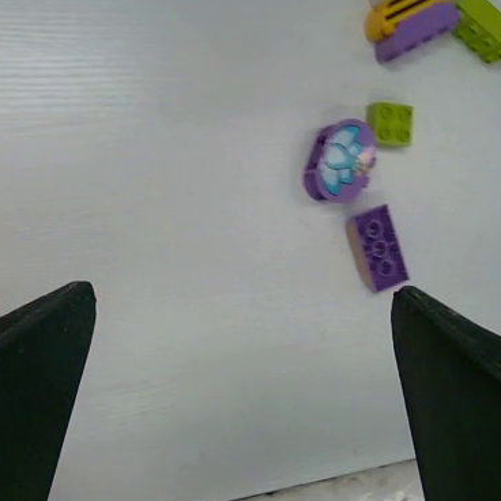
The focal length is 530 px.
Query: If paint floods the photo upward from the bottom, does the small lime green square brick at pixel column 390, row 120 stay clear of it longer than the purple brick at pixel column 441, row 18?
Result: No.
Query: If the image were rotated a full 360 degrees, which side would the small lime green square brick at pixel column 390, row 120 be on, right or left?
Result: Right.
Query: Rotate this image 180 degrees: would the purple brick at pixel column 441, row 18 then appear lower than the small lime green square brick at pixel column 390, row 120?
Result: Yes.
